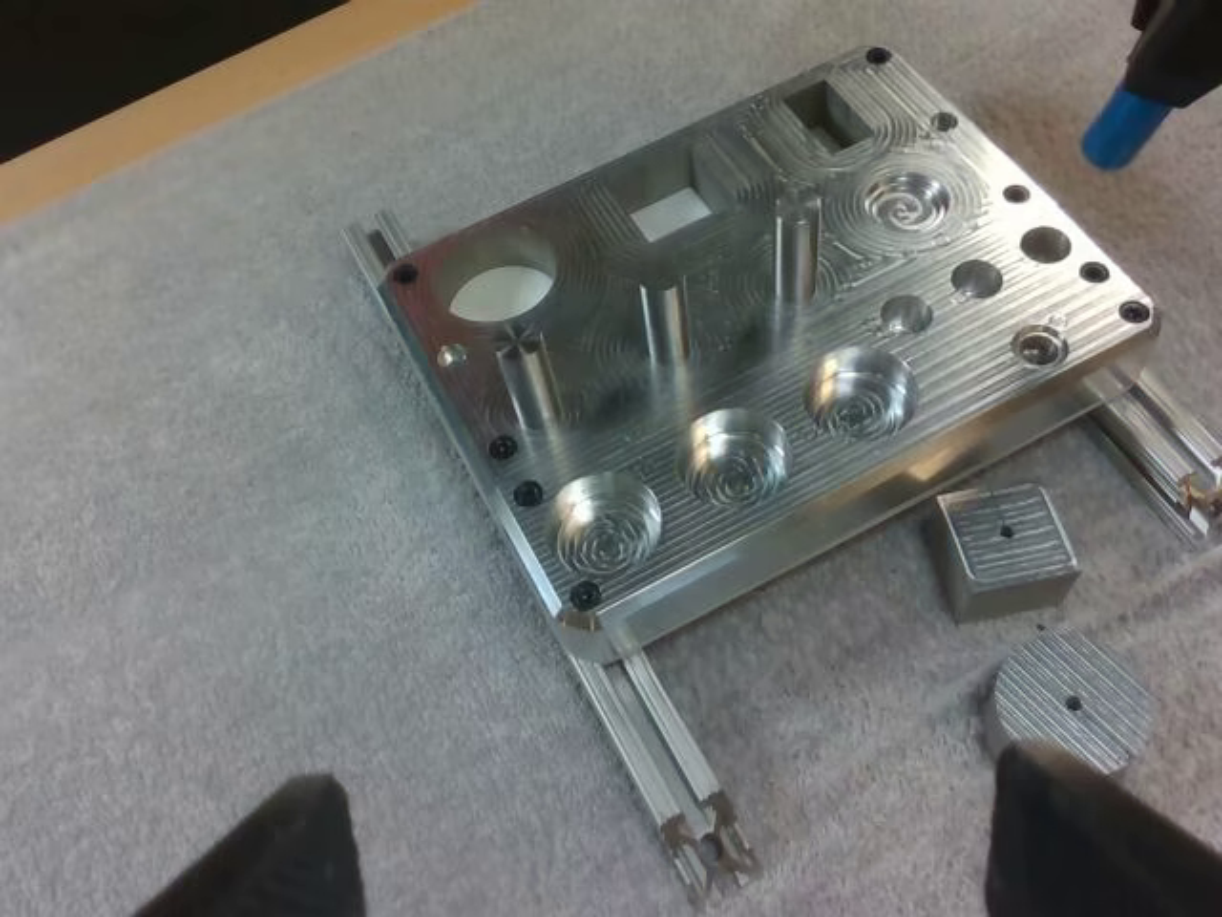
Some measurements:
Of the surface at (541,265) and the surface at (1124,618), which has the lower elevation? The surface at (1124,618).
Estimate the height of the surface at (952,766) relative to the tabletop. 0.0 cm.
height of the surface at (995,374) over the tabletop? 5.8 cm.
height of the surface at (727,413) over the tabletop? 5.7 cm.
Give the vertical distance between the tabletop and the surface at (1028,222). 5.8 cm.
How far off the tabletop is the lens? 40.7 cm.
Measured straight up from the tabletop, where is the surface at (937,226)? 5.8 cm.
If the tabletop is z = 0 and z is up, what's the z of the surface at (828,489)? 5.7 cm.
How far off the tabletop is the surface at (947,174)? 5.8 cm.
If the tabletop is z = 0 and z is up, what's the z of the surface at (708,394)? 5.7 cm.
